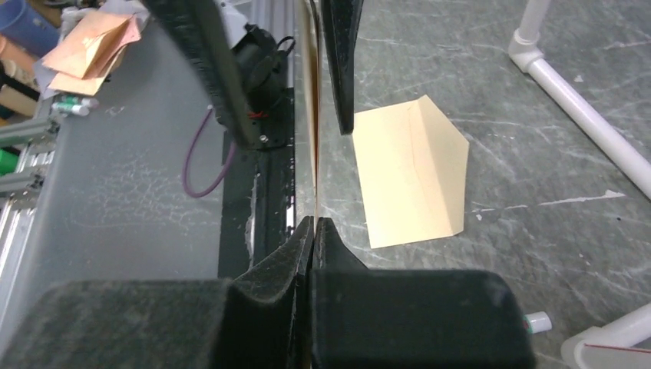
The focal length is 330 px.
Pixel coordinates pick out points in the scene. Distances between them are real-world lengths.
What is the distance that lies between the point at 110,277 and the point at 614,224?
72.0 centimetres

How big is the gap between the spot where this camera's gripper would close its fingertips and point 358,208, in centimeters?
33.8

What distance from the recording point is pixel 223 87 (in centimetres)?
12.3

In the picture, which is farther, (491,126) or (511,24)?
(511,24)

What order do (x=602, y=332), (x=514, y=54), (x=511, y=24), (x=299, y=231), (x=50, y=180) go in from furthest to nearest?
(x=50, y=180)
(x=511, y=24)
(x=514, y=54)
(x=602, y=332)
(x=299, y=231)

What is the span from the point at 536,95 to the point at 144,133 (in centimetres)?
66.8

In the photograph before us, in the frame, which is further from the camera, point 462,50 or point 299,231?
point 462,50

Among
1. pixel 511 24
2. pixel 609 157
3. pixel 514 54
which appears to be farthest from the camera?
pixel 511 24

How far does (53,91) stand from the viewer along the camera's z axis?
0.679 meters

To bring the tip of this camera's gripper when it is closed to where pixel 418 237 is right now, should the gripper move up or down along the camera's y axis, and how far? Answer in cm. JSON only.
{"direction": "down", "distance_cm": 5.4}

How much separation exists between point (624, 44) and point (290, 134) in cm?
51.9

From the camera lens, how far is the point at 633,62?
1.554 feet

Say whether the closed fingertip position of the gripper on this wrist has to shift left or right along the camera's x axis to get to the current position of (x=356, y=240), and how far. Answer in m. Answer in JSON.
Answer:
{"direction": "right", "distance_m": 0.041}

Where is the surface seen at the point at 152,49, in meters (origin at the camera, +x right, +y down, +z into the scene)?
(-0.381, -0.283, 0.702)

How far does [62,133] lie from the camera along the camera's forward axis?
0.669m

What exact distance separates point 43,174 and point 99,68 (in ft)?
0.770

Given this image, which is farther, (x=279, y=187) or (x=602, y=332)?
(x=279, y=187)

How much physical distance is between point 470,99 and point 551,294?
288 millimetres

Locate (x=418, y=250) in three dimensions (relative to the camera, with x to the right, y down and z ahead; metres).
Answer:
(0.115, 0.091, 0.444)

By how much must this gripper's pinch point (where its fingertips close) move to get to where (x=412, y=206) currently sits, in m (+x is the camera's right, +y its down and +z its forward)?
(0.119, 0.014, 0.318)

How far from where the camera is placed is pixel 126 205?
1.874 feet

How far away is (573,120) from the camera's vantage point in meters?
0.462

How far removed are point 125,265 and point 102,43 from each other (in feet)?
1.457

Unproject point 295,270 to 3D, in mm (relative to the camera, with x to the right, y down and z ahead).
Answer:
(-9, 22, 86)

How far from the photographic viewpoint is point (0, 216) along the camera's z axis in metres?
0.627

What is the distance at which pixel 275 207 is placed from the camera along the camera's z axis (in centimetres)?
51.1

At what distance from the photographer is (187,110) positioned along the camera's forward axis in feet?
2.030
